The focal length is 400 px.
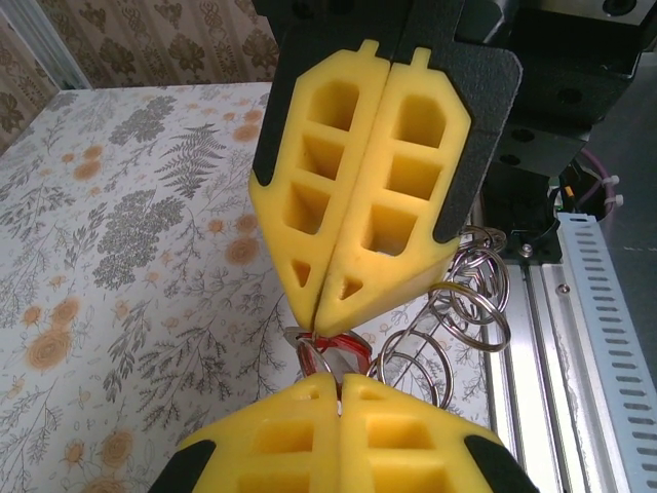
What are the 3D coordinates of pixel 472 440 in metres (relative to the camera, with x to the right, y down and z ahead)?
(0.022, 0.030, 0.063)

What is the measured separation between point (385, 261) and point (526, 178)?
37.5 cm

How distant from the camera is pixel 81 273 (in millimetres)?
466

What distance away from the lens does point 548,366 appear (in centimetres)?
34.4

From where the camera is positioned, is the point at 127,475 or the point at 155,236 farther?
the point at 155,236

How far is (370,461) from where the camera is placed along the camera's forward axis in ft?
0.19

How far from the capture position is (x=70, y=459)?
343mm

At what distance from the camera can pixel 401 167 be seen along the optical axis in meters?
0.09

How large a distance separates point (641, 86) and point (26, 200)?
876 mm

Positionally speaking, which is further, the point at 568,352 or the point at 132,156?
the point at 132,156

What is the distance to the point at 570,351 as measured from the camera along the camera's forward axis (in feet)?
1.15

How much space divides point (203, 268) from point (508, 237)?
0.33 metres

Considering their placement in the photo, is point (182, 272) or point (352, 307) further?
point (182, 272)

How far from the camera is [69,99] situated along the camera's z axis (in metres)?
0.71

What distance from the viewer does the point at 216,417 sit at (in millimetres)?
350

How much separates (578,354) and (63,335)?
1.657 ft

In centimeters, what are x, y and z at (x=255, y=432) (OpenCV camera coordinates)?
(-1.3, 3.2, 6.9)

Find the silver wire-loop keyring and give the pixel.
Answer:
(457,309)
